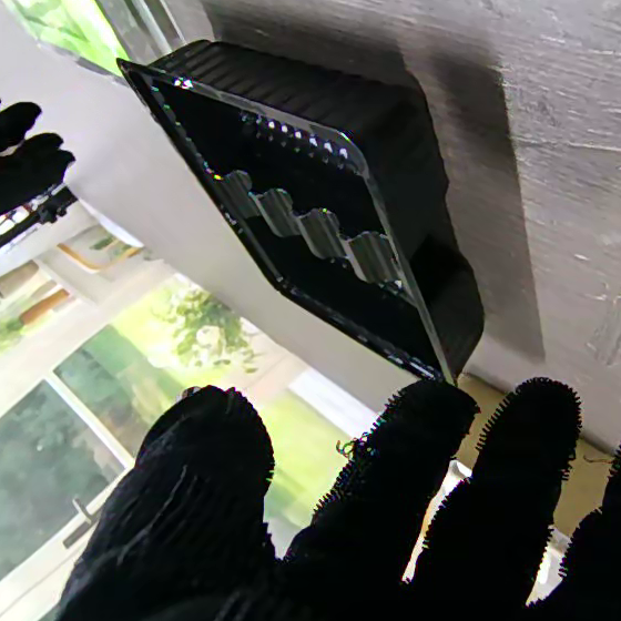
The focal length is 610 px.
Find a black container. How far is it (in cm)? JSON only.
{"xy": [350, 146], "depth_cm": 17.1}
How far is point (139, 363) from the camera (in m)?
0.772
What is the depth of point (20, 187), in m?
0.342
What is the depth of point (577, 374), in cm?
26.7
